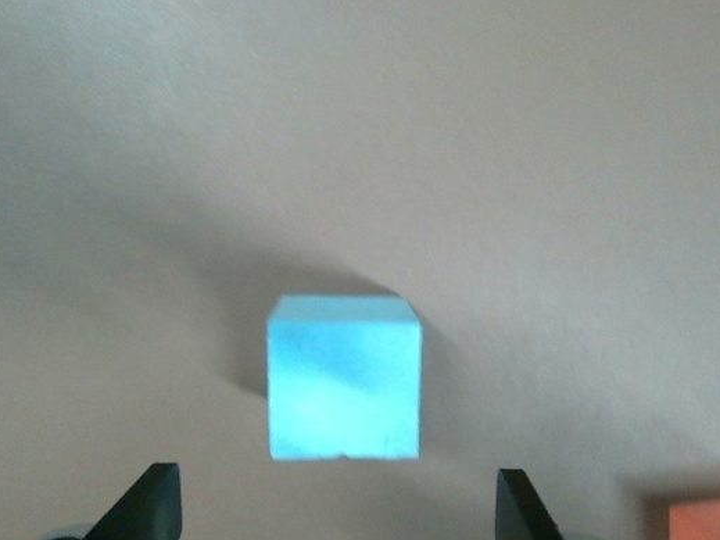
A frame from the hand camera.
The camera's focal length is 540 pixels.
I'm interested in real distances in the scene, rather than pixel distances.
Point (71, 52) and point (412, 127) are 0.16m apart.
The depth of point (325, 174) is 0.26m.
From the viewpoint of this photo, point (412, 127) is 0.26m away.
